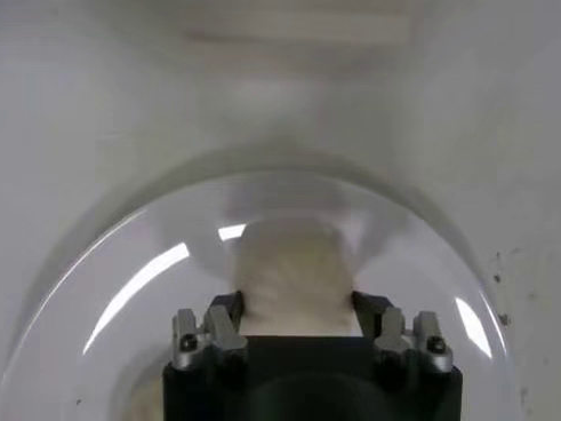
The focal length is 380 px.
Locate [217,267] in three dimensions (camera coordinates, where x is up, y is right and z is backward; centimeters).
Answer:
(-3.5, -3.9, -23.0)

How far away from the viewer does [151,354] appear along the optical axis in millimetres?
228

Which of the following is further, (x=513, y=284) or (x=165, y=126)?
(x=513, y=284)

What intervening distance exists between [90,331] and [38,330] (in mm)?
27

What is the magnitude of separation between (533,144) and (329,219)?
0.173 m

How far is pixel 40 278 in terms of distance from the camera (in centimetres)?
22.7

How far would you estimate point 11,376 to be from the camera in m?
0.209

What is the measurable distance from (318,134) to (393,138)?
2.15 inches

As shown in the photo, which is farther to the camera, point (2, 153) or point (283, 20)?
point (283, 20)

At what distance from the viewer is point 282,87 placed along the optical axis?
25.4 cm

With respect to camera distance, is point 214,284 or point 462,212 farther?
point 462,212

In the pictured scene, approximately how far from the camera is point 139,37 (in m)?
0.242

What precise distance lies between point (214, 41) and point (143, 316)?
18.1 centimetres

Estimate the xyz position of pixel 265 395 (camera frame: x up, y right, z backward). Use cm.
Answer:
(-6.2, -0.5, -12.6)

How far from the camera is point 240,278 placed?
234mm

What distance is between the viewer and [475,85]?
27.5 cm

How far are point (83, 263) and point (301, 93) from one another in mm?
172

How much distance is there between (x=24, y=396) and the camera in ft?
0.698

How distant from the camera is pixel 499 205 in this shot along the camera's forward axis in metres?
0.273

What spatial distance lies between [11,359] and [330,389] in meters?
0.187

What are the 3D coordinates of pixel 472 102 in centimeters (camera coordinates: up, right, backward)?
(7.9, 14.1, -27.4)
